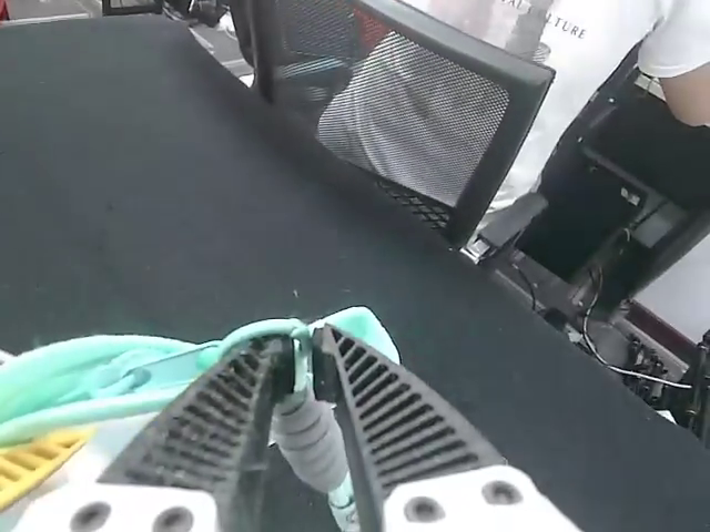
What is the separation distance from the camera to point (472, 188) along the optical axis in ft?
2.21

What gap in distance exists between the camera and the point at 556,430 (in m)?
0.40

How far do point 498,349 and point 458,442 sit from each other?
37.6 cm

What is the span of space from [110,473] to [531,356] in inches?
16.70

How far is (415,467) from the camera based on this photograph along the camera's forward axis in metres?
0.08

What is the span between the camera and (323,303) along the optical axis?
42.5 cm

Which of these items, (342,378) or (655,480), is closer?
(342,378)

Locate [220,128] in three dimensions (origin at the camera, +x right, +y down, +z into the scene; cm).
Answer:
(-14.0, -14.3, 55.0)

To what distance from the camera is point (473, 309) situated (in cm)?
46.7

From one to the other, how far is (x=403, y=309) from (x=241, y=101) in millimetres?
327

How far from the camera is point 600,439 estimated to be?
0.41 meters

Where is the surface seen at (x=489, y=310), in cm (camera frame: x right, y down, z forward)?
(13.2, 4.8, 47.2)

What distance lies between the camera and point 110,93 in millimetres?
540

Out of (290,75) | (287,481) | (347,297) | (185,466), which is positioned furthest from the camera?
(290,75)

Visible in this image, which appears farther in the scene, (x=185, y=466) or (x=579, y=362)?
(x=579, y=362)

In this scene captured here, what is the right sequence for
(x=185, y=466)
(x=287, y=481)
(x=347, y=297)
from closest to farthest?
1. (x=185, y=466)
2. (x=287, y=481)
3. (x=347, y=297)

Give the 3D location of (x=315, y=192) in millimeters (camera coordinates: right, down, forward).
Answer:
(-34, -69, 520)

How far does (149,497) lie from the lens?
71mm

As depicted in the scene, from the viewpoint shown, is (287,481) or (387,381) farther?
(287,481)

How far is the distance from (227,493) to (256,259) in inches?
14.47

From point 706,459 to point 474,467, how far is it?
46.4cm

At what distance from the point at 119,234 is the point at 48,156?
116 millimetres

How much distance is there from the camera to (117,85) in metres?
0.55
